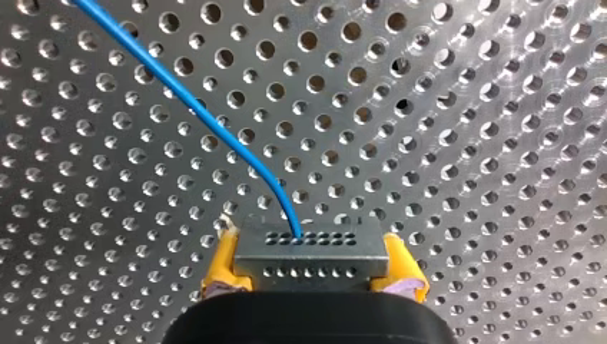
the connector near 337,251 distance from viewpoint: 12.3 centimetres.
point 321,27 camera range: 19.5 centimetres.
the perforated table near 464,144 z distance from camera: 22.0 centimetres.
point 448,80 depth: 20.5 centimetres.
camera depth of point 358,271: 12.4 centimetres.
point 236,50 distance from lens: 20.1 centimetres.
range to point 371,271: 12.4 centimetres.
